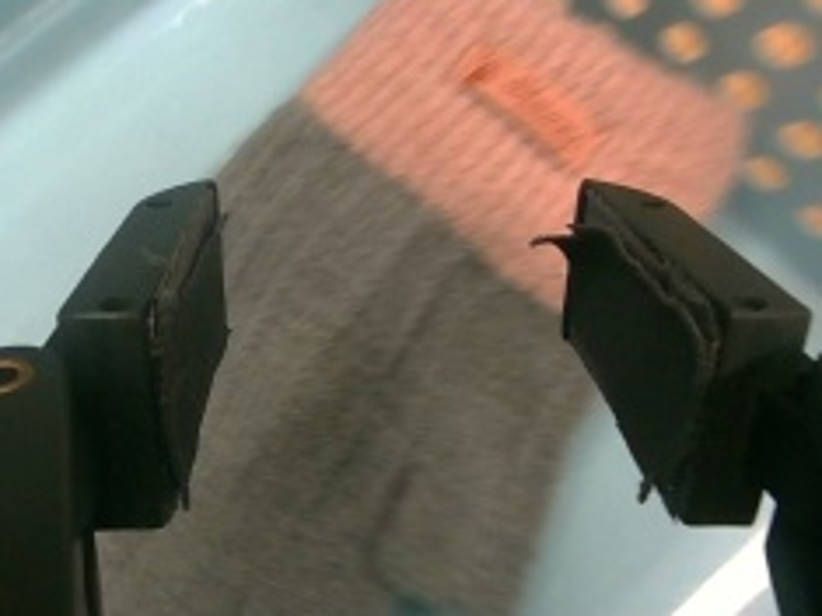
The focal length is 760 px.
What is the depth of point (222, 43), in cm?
20.3
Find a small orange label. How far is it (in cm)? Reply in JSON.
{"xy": [501, 78], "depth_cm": 15.0}
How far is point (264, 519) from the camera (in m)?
0.149
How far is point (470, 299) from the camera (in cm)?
14.9
